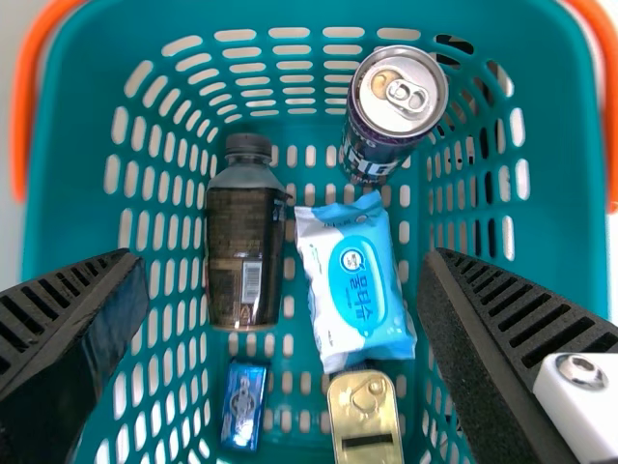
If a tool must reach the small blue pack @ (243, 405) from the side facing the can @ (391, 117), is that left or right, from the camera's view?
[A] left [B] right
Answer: [B] right
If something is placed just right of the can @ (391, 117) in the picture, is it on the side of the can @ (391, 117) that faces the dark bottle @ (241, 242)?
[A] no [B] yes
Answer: [A] no
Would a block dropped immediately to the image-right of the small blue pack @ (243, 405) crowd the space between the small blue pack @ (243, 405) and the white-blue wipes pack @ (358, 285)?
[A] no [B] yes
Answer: [B] yes
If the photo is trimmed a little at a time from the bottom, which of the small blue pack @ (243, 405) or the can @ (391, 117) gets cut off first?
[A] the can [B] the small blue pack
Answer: [B] the small blue pack
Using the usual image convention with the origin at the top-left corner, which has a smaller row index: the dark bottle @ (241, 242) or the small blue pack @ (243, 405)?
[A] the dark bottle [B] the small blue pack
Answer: [A] the dark bottle
